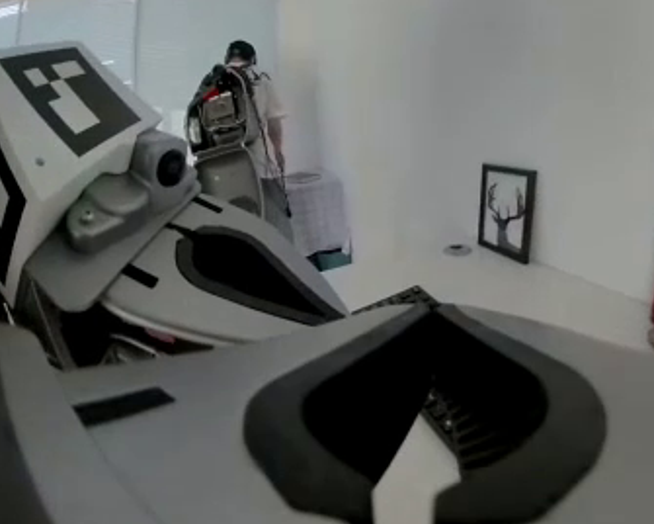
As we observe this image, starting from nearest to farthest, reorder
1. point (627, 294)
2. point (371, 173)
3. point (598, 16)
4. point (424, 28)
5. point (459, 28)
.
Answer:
1. point (598, 16)
2. point (627, 294)
3. point (459, 28)
4. point (424, 28)
5. point (371, 173)

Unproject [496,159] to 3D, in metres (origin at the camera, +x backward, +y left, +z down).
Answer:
(-0.545, -0.366, -0.213)

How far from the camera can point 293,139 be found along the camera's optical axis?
2297 mm

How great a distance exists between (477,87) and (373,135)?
66.2 cm

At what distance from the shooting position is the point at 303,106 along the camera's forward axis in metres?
2.181

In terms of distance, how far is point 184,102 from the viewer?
2116mm

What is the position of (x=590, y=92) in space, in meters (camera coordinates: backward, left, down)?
(-0.281, -0.403, -0.246)

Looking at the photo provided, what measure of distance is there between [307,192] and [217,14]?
1617 millimetres

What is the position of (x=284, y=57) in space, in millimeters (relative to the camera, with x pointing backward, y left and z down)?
(-2062, 452, -1550)

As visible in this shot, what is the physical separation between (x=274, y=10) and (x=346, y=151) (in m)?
1.530

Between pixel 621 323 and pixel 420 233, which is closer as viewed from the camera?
pixel 621 323

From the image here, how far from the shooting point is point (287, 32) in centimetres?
196.8

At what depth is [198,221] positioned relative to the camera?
158 mm

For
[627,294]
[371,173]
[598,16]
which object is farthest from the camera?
[371,173]

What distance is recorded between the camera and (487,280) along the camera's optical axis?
51.9 cm

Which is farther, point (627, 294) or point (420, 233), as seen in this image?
point (420, 233)

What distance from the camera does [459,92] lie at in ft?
1.939

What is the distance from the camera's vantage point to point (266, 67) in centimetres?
211.0

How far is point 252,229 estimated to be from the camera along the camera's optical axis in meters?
0.174

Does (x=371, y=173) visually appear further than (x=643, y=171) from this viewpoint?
Yes

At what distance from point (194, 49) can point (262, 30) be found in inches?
21.93

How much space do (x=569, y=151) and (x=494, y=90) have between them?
22.8cm

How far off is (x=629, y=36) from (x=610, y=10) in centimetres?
5.7
